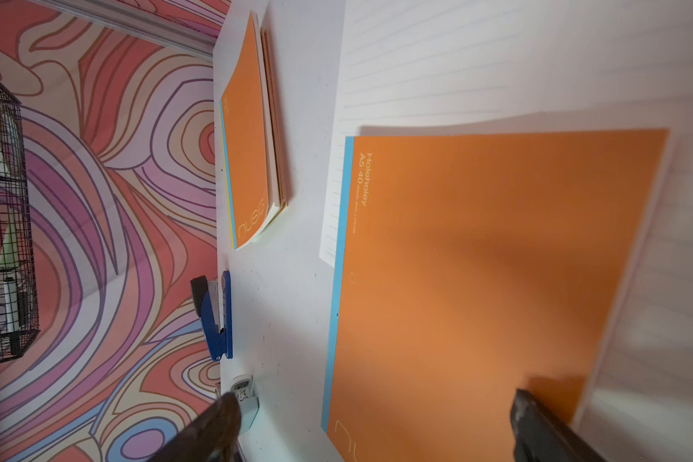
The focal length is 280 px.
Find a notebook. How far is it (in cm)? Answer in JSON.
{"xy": [255, 202], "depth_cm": 32.2}
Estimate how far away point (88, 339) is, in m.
0.543
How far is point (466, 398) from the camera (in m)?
0.125
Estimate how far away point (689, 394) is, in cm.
7.4
